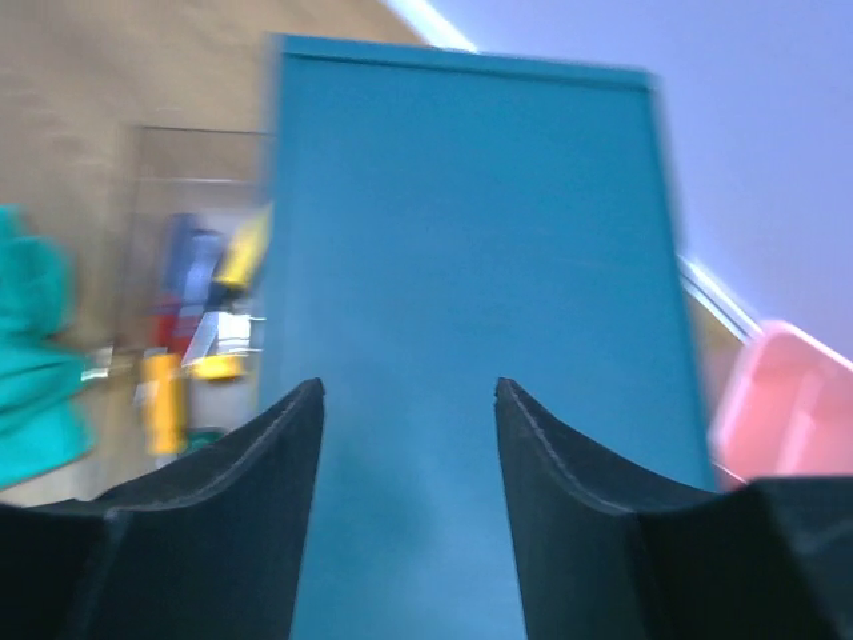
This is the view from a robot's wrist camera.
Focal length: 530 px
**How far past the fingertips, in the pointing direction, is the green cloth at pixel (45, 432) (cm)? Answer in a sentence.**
Moving straight along its axis, the tool tip reaches the level of the green cloth at pixel (45, 432) after 9.0 centimetres.

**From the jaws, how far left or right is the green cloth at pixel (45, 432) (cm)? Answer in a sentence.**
In the left-right direction, the green cloth at pixel (45, 432) is displaced from the claw by 25.4 centimetres left.

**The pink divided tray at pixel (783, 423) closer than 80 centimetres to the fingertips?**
Yes

